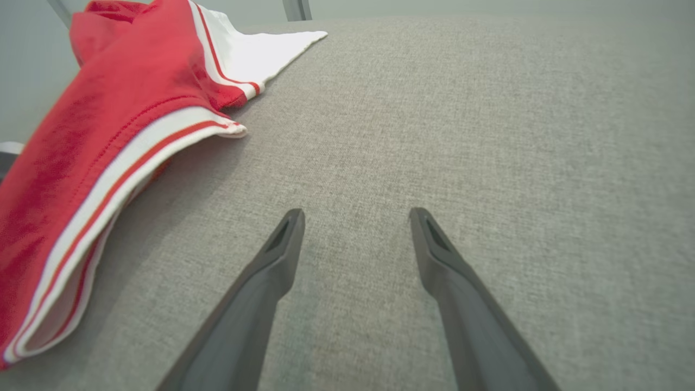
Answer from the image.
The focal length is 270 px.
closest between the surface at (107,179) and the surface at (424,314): surface at (424,314)
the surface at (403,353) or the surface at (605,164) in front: surface at (403,353)
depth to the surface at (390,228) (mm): 107
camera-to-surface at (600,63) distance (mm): 149
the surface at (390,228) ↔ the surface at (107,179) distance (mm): 121
